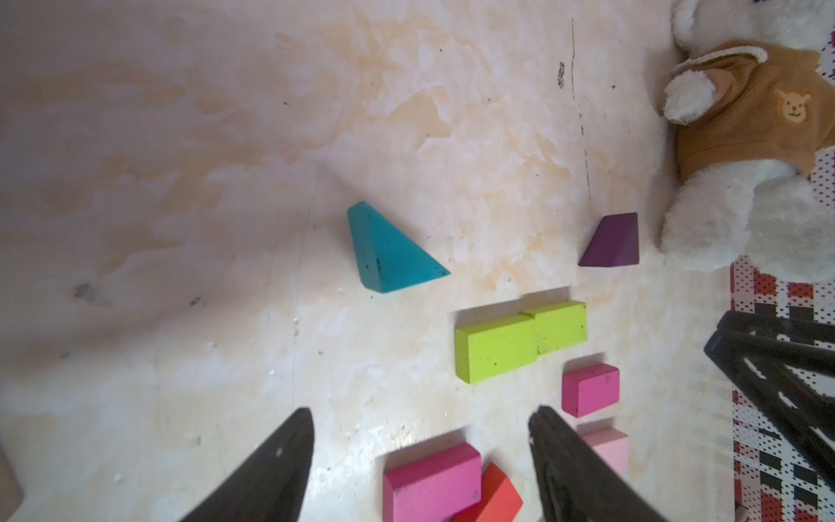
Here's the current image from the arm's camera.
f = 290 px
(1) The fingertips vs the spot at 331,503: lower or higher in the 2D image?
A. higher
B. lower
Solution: A. higher
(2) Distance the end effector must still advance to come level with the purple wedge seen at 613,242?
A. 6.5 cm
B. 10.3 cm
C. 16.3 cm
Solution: C. 16.3 cm
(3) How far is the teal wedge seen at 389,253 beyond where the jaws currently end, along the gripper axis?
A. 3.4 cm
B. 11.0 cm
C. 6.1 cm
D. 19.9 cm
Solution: C. 6.1 cm
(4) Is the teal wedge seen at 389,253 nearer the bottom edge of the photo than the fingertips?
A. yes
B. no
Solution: B. no
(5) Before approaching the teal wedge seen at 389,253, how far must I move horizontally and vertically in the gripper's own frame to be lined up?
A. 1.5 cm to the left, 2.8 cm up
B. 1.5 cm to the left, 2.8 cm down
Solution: A. 1.5 cm to the left, 2.8 cm up
